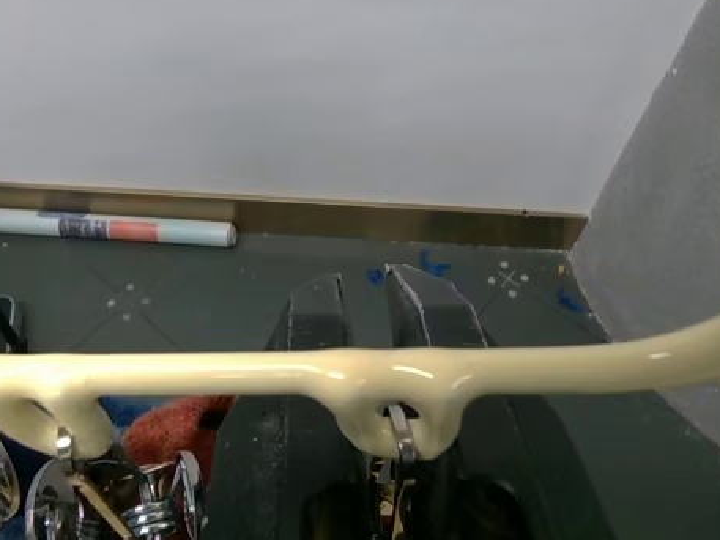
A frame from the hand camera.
point 92,202 farther than point 41,416 by: 93.9 centimetres
point 583,306 vs point 692,334 depth delta: 97.5 centimetres
measured depth of point 311,292: 8.5 centimetres
point 564,435 camera depth: 6.9 centimetres
straight-line distance point 92,202 to point 311,292: 103.1 centimetres
distance point 41,416 to point 508,366: 5.1 centimetres
